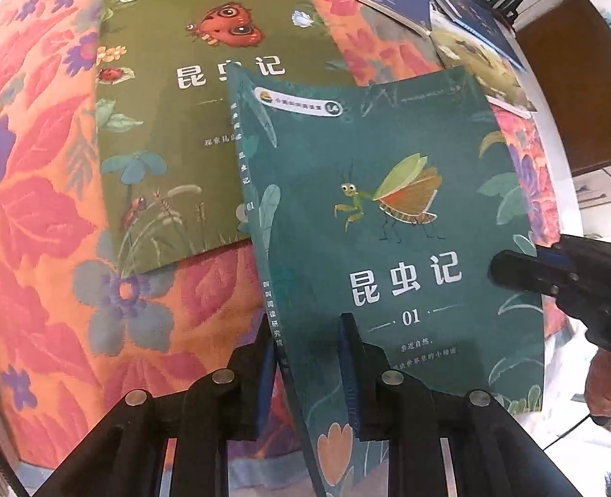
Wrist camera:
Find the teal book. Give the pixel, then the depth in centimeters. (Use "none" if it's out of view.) <385, 235>, 14.7 centimetres
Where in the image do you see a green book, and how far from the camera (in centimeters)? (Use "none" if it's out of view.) <177, 122>, 13.3 centimetres
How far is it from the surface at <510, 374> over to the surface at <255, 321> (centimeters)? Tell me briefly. About 15.0 centimetres.
